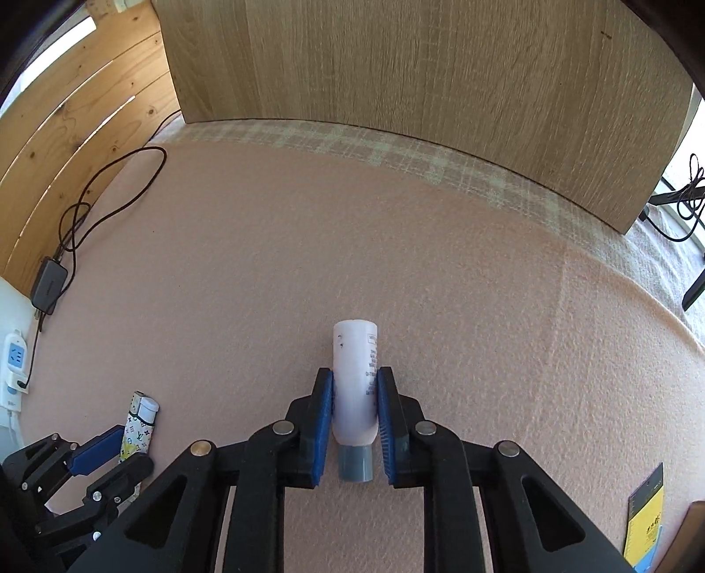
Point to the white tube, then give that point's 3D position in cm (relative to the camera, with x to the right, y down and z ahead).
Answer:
[356,384], at (0.1, 3.2, 10.8)

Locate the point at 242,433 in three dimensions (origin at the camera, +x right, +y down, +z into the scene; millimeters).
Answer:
(-58, 67, 123)

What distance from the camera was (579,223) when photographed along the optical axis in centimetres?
15.1

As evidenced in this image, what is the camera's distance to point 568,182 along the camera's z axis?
14.9 cm

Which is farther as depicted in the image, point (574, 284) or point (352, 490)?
point (574, 284)

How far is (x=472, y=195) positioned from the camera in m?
0.166

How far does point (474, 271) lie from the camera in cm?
14.4

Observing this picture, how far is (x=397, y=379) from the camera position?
0.127 m

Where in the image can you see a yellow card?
(646, 520)

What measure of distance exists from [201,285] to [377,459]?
0.490 feet

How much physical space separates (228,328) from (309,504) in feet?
0.349

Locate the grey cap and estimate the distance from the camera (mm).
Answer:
[355, 463], 100 mm

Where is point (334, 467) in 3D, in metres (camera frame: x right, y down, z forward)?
(-0.009, 0.077, 0.113)

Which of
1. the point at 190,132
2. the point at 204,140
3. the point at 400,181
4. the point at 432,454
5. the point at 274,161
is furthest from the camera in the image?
the point at 190,132

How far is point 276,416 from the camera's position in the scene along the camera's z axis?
12.5cm

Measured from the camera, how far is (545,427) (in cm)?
10.6

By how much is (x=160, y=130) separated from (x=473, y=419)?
0.545 metres

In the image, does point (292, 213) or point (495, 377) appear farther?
point (292, 213)

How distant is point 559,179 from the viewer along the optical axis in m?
0.152

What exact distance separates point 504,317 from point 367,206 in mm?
109
